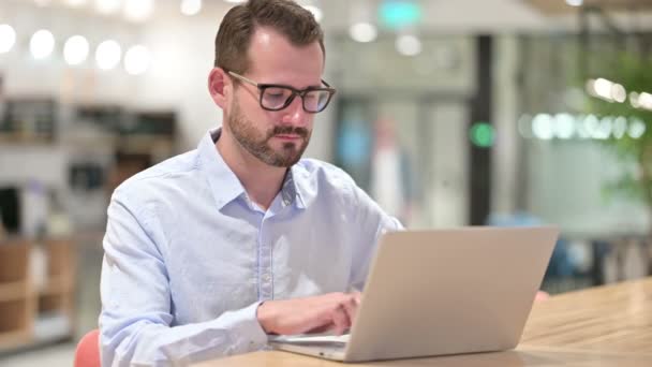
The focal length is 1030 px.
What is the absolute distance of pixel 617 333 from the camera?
203cm

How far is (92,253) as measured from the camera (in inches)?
366

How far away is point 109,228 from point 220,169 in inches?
9.8

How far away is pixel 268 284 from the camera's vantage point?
6.75ft

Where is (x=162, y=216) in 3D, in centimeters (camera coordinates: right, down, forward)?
(-32, 6, 201)

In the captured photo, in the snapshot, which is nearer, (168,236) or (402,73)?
(168,236)

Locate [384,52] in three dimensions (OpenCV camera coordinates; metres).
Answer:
(0.70, -1.58, 12.41)

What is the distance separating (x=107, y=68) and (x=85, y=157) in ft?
3.61

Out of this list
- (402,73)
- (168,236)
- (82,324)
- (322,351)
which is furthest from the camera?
(402,73)

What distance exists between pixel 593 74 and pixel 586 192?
13.3 ft

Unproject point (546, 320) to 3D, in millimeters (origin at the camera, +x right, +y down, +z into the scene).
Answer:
(465, 289, 2182)

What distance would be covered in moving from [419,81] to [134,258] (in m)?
10.6

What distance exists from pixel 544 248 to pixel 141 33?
11.3 meters

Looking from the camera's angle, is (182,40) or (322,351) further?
(182,40)

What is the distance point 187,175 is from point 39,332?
19.7ft

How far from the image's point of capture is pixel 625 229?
11.0 metres

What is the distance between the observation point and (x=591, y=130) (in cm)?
1045

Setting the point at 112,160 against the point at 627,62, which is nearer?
the point at 627,62

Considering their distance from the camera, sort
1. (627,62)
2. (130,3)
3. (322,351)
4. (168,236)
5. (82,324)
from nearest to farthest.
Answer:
(322,351) → (168,236) → (627,62) → (82,324) → (130,3)

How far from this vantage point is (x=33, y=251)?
7.73 m

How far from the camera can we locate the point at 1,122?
822 centimetres

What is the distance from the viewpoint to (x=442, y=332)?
169 centimetres

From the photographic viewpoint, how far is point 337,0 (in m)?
12.1
